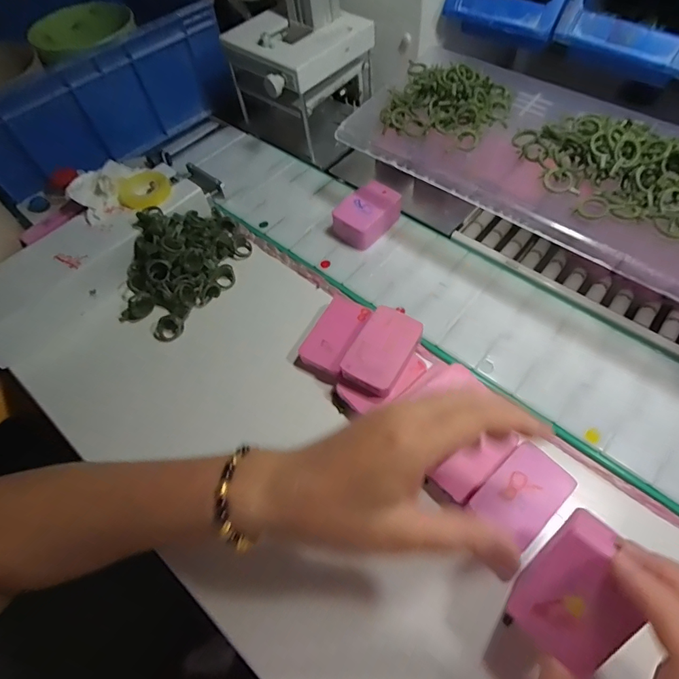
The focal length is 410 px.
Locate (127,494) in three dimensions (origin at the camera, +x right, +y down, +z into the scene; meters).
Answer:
(-0.134, 0.098, 0.269)

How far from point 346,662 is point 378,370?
0.200 metres

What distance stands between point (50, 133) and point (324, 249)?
0.334 m

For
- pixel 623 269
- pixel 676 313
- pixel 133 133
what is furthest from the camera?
pixel 133 133

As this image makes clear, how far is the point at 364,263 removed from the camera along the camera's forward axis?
1.378 ft

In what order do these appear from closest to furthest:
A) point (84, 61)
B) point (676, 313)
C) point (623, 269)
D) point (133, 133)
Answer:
point (623, 269) → point (676, 313) → point (84, 61) → point (133, 133)

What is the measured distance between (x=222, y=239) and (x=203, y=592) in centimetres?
32.4

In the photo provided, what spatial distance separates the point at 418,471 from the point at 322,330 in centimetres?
19.7

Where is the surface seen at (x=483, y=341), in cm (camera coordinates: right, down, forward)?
(13.1, 0.1, 36.5)

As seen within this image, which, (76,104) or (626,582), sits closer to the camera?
(626,582)

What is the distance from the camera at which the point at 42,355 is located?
407 millimetres

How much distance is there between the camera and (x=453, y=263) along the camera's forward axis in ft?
1.346

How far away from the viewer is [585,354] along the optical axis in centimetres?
34.8

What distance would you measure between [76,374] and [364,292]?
0.303 meters

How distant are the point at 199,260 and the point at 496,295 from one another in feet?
0.975

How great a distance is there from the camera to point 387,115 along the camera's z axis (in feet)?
1.247

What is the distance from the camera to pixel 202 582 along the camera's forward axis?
0.286 metres

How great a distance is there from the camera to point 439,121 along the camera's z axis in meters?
0.374

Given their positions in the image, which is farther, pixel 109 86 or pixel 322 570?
pixel 109 86

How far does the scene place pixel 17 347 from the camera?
1.283ft

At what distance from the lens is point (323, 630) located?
28.3 cm

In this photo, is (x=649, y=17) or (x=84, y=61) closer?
(x=649, y=17)

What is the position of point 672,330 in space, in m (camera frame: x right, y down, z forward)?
(0.307, -0.008, 0.361)
